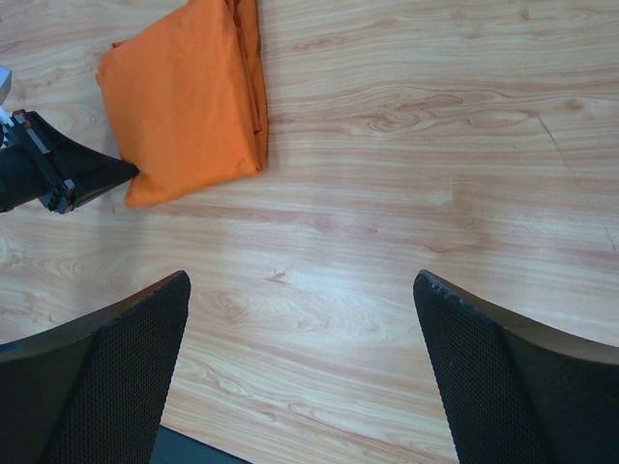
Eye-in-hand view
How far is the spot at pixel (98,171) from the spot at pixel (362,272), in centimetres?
31.4 centimetres
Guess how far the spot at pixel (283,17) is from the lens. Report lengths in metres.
0.387 metres
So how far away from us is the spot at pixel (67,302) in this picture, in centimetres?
53.4 centimetres
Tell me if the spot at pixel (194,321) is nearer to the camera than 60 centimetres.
yes
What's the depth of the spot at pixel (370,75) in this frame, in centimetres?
34.7 centimetres
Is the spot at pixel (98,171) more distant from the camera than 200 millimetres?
yes
